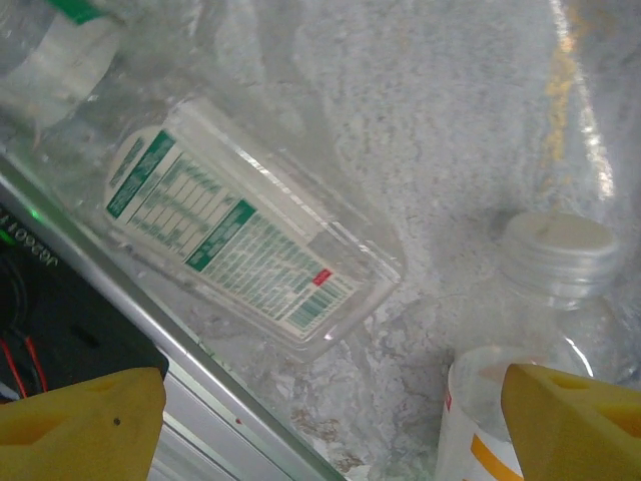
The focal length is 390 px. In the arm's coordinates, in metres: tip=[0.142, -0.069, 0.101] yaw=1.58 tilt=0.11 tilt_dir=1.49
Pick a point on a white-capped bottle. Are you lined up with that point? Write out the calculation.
White-capped bottle: pixel (556, 256)
Where the gripper would land: (318, 307)
Gap right in the picture ≈ 0.087 m
Gap up in the picture ≈ 0.005 m
Picture right, in the arm's axes = (cos(yaw), sin(yaw)) = (cos(1.58), sin(1.58)) = (-0.009, 1.000)
Picture up, in the arm's axes = (-sin(yaw), cos(yaw)) = (-1.000, -0.009)
Move = gap right * picture right + gap up * picture up = 0.087 * (-0.009, 1.000) + 0.005 * (-1.000, -0.009) = (-0.006, 0.087) m
Goal = tip + move = (0.142, -0.069) + (-0.006, 0.087) = (0.136, 0.018) m
Length of the move = sqrt((-0.006)^2 + 0.087^2) = 0.087 m
Lined up (within 0.02 m)? 0.087 >= 0.02, so no
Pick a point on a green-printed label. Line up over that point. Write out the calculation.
Green-printed label: pixel (235, 241)
Where the gripper would land: (318, 307)
Gap right in the picture ≈ -0.023 m
Gap up in the picture ≈ 0.025 m
Picture right, in the arm's axes = (cos(yaw), sin(yaw)) = (cos(1.58), sin(1.58)) = (-0.009, 1.000)
Picture up, in the arm's axes = (-sin(yaw), cos(yaw)) = (-1.000, -0.009)
Move = gap right * picture right + gap up * picture up = -0.023 * (-0.009, 1.000) + 0.025 * (-1.000, -0.009) = (-0.025, -0.023) m
Goal = tip + move = (0.142, -0.069) + (-0.025, -0.023) = (0.117, -0.092) m
Length of the move = sqrt((-0.025)^2 + (-0.023)^2) = 0.034 m
Lined up to begin with (within 0.02 m)? 0.034 >= 0.02, so no
